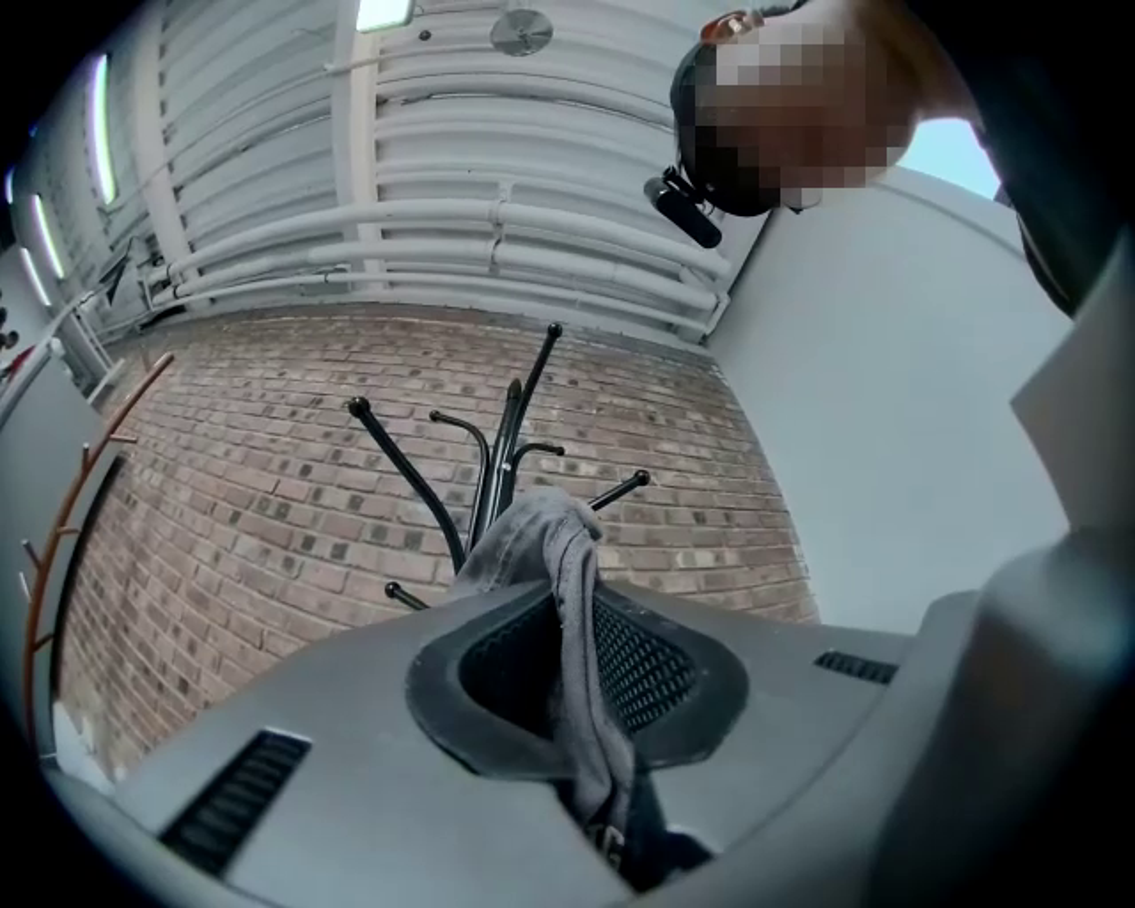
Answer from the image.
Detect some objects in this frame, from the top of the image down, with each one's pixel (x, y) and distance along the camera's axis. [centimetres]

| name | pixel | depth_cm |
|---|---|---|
| white pipe | [492, 252] | 91.9 |
| white pipe | [394, 268] | 104.2 |
| black metal coat rack | [499, 465] | 35.3 |

